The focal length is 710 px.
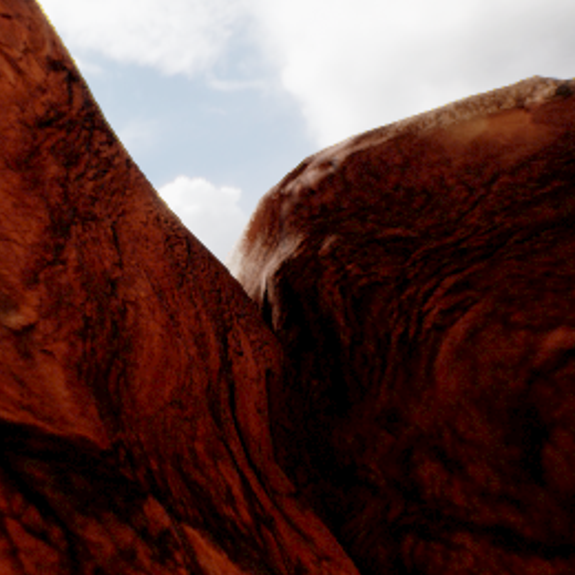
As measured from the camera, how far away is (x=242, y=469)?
300 inches

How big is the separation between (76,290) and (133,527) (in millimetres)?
2823

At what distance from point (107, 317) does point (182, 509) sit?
7.22 feet

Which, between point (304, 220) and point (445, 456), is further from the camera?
point (304, 220)

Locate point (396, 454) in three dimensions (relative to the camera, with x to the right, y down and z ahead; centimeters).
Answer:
(157, 251, 1098)

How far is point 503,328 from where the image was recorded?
10.6 m

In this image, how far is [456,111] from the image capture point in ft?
45.2

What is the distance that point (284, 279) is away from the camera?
1305 centimetres

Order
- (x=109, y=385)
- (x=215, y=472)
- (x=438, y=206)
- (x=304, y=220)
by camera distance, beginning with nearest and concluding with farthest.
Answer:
(x=109, y=385) < (x=215, y=472) < (x=438, y=206) < (x=304, y=220)

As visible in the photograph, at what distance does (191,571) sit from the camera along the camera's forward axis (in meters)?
4.63

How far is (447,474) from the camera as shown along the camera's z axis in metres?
10.4

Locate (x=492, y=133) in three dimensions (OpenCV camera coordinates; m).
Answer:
(3.55, -2.75, 13.03)

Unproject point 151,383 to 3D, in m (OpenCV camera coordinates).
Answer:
(-1.36, 0.94, 6.81)

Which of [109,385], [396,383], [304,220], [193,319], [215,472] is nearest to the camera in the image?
[109,385]

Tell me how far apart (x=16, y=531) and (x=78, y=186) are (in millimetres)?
5488

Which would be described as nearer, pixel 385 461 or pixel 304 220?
pixel 385 461

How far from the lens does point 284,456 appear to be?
11.0m

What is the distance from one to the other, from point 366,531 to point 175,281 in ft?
16.2

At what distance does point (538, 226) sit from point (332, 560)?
20.8 feet

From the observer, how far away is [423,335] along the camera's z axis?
443 inches

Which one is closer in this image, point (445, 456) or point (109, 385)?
point (109, 385)

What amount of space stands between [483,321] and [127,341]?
5976mm

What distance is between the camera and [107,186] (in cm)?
904
